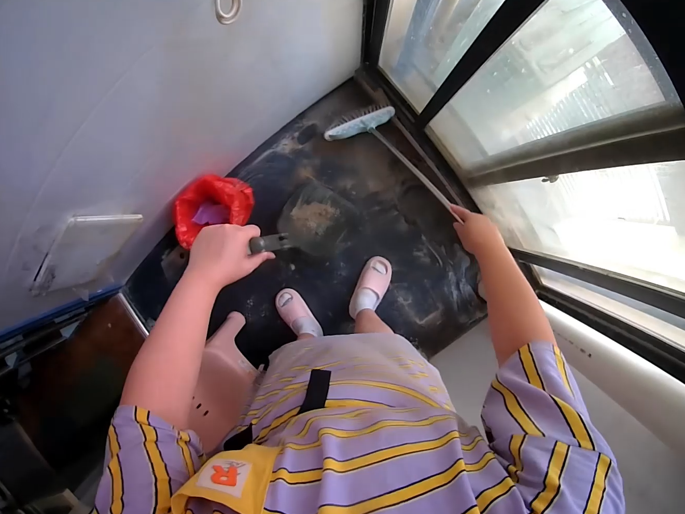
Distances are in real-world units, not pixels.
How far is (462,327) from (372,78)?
3.731ft

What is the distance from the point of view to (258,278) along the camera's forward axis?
1.423 metres

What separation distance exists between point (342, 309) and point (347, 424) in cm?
106.5

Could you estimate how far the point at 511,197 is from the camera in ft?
3.214

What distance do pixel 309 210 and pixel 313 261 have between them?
22.1 centimetres

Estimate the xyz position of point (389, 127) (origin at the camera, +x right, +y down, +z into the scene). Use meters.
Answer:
(0.188, -0.513, 1.195)

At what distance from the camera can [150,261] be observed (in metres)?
1.365

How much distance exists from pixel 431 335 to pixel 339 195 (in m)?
0.735

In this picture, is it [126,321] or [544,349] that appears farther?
[126,321]

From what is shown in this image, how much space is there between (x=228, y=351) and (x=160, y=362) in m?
0.898

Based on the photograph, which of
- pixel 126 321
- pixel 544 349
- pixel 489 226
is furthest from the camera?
pixel 126 321

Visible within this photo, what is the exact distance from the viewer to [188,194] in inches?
40.84

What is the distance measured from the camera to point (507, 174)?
775mm

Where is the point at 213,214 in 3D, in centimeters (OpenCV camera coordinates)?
(-52.3, -16.8, 121.5)

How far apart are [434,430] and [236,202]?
3.168 feet

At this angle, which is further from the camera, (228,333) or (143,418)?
(228,333)

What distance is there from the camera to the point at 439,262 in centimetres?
133.9

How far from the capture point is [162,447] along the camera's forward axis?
24.5 centimetres

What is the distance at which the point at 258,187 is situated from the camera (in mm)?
1369

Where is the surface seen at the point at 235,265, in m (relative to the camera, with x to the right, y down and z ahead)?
(-0.159, 0.013, 0.457)

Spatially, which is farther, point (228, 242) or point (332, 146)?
point (332, 146)

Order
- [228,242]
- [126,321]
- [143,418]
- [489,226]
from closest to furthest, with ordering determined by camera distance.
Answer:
[143,418] < [228,242] < [489,226] < [126,321]

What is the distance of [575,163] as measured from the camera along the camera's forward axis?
0.459m
